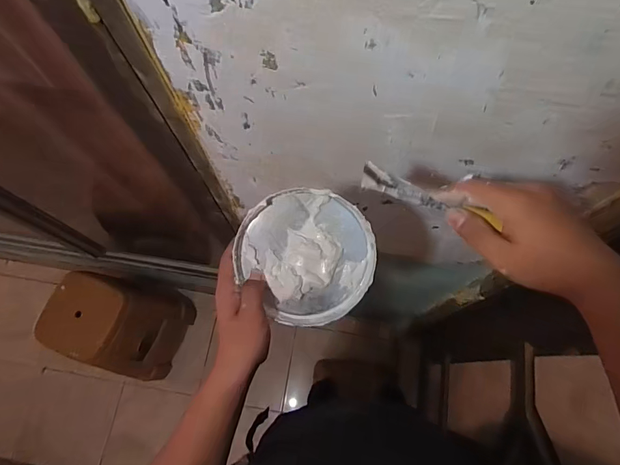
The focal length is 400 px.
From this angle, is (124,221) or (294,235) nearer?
(294,235)

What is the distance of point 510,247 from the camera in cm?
32.2

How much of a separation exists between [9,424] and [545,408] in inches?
80.51

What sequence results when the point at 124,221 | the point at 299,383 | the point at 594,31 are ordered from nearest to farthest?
the point at 594,31
the point at 124,221
the point at 299,383

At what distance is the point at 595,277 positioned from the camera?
318mm

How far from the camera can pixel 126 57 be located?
0.445 meters

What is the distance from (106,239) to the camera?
1.682 metres

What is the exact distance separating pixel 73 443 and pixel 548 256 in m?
2.051

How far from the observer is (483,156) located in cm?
49.9

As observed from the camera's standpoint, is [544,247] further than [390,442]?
No

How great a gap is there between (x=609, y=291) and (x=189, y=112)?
0.487 metres

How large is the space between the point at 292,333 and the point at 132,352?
26.56 inches

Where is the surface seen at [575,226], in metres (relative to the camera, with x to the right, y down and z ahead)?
(0.207, -0.004, 0.310)

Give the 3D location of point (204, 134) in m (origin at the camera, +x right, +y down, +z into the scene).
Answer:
(-0.148, -0.138, 0.560)

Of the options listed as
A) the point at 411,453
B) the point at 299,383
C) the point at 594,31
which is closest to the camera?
the point at 594,31

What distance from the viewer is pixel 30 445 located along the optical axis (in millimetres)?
1685

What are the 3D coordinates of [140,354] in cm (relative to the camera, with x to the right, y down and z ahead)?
(-67.6, 48.7, 158.5)

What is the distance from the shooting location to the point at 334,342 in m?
1.786

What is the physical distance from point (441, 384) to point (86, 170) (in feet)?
4.897

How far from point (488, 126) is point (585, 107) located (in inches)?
3.48

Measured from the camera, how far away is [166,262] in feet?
5.461

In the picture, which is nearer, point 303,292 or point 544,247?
point 544,247

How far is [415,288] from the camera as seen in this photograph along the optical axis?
1.463 m
